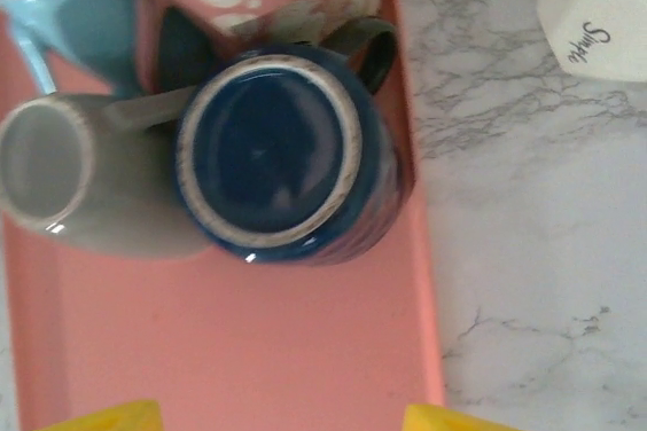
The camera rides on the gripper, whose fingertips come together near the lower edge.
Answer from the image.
- in-plane offset from the gripper's centerline to the handle near <369, 33> (inches): 1.4 right, then 3.0 up
- required gripper move to reach the light blue mug near <77, 14> (inches): 3.4 left, then 3.3 up, then 5.5 forward
- TCP to the handle near <369, 33> along tool axis (inches): 5.6
- measured fingertip distance to the tray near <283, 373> (inches): 6.3
